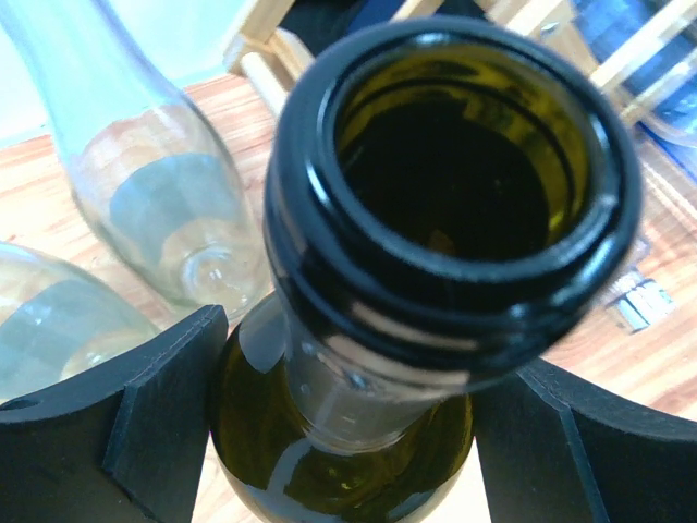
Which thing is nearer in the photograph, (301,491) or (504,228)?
(504,228)

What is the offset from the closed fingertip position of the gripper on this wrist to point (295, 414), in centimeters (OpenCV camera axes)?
(-1.1, 1.5, -4.2)

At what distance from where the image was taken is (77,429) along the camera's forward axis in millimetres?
65

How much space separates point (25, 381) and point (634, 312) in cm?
32.0

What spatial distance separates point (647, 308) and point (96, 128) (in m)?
0.306

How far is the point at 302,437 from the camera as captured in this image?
108 mm

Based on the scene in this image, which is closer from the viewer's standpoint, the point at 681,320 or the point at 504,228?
the point at 504,228

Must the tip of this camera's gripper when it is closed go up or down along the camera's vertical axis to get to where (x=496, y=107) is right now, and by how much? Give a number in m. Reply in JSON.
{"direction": "up", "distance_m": 0.041}

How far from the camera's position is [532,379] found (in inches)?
3.74

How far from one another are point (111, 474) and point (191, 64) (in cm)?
45.6

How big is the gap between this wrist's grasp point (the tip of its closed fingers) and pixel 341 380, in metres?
0.080

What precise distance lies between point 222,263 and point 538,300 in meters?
0.256

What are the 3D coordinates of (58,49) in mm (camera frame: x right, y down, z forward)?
(-95, -69, 153)

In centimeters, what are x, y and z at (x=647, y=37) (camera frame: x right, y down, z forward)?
(14.8, -11.0, 23.1)

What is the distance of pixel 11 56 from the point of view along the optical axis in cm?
37.6

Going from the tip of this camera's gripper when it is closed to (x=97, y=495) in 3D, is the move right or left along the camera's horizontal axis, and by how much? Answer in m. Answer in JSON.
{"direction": "left", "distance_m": 0.037}

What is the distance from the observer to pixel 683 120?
0.298 metres

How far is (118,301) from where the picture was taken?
232 mm

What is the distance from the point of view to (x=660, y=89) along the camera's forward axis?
312mm

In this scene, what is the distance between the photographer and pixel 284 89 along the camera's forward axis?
25.5 cm

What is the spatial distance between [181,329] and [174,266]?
0.143 metres

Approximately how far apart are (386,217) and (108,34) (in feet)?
0.452

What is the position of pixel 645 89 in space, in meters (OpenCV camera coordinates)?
(0.201, -0.116, 0.317)

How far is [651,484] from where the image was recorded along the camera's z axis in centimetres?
5.6

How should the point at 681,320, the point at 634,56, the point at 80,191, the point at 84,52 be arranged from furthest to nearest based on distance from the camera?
the point at 681,320, the point at 634,56, the point at 80,191, the point at 84,52

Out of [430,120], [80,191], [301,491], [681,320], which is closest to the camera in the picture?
[430,120]

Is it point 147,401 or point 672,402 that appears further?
point 672,402
